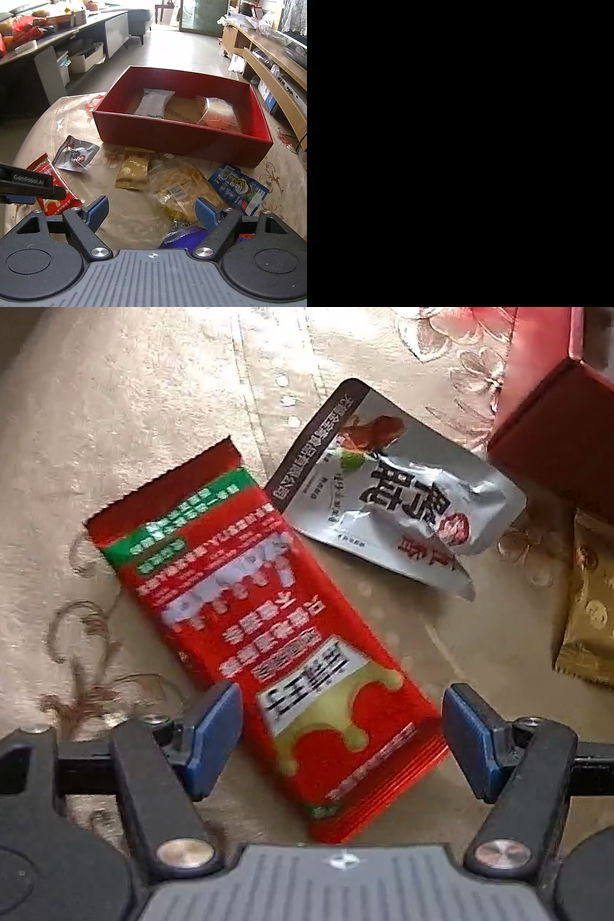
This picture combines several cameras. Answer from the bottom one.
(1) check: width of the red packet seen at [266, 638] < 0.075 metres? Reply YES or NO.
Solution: YES
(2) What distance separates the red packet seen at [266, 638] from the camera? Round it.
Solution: Its depth is about 16 centimetres.
